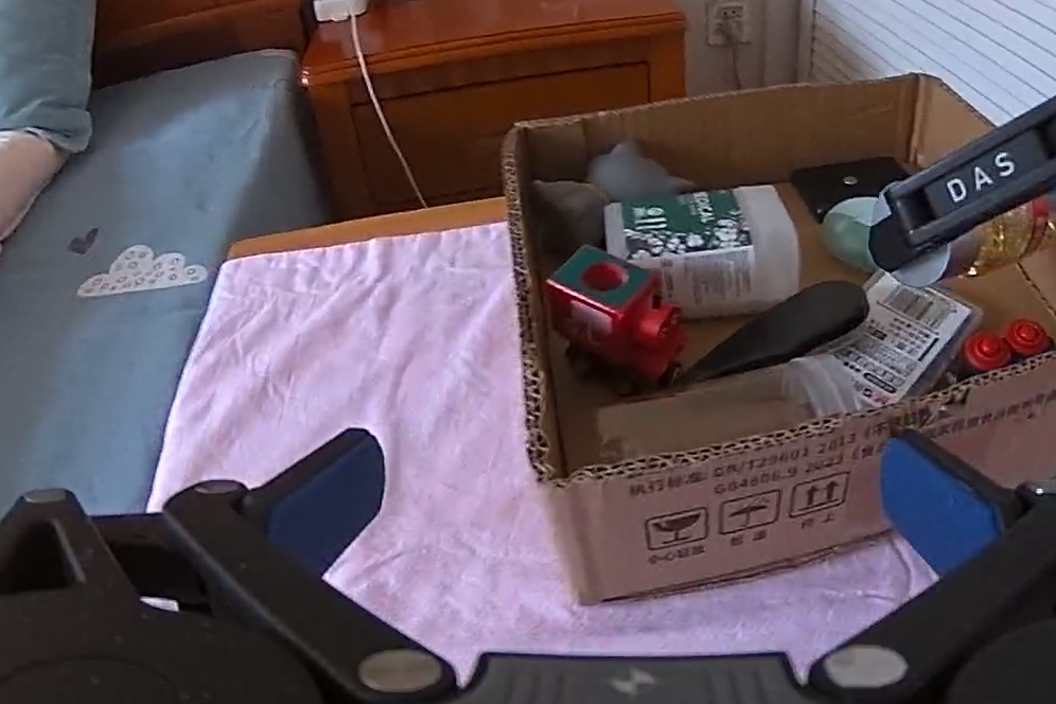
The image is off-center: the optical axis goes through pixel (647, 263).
<question>What are the coordinates, in centimetres, of the red toy train in a camera-centered frame with axes x forward, y left, z up?</question>
<answer>[30.1, 1.1, -1.9]</answer>
